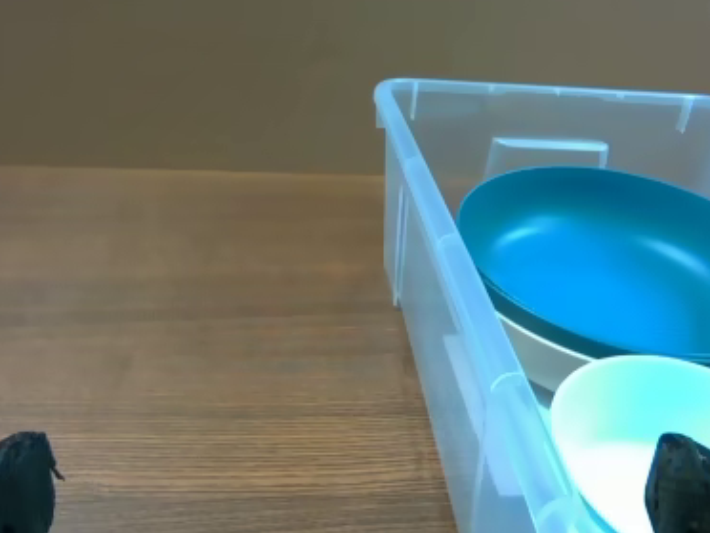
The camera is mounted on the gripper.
The teal bowl located at [626, 268] is how far from the camera?
a: 28.9 centimeters b: 43.0 centimeters

b: 43.0 centimeters

How far left or right of the fingertips is the teal bowl located at [626, 268]?
a: left: 19.0 centimeters b: right: 19.0 centimeters

b: right: 19.0 centimeters

